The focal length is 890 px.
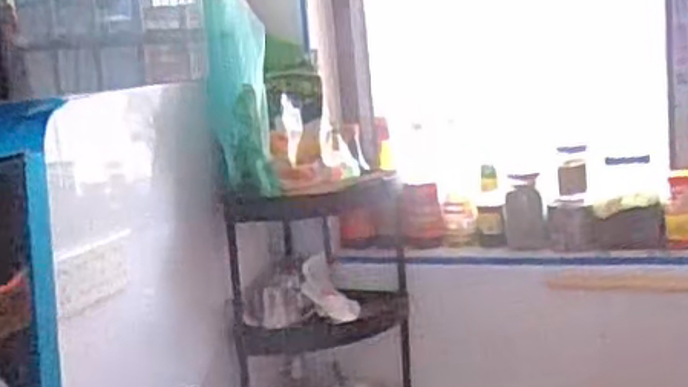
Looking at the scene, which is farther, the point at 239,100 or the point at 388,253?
the point at 388,253

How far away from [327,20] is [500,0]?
0.337 meters

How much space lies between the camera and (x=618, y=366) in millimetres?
1567

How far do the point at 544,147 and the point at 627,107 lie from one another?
0.538 feet

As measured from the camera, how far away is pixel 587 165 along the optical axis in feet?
5.165

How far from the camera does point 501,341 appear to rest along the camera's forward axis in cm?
164.1

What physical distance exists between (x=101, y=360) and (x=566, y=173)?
0.855m

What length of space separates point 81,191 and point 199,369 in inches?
22.24

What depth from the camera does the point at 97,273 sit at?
1.202 metres

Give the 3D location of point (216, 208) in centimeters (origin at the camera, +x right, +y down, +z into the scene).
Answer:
(-21.0, 2.5, 147.9)

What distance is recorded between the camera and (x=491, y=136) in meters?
1.709

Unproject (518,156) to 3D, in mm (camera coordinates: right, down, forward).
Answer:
(328, -69, 1655)

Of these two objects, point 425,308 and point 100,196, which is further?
point 100,196

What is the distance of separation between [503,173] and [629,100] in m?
0.263

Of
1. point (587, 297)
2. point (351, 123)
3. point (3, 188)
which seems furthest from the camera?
point (351, 123)

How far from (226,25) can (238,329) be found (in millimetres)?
512

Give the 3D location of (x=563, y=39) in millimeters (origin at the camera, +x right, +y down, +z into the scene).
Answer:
(408, -288, 1640)

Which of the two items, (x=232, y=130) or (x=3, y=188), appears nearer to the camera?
(x=3, y=188)

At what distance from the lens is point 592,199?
1.573 m

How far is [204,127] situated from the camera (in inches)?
57.56

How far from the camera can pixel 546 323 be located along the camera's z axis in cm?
161.5

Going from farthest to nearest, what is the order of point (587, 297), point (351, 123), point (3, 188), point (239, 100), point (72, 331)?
point (351, 123), point (587, 297), point (239, 100), point (72, 331), point (3, 188)

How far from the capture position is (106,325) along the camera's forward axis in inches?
49.42
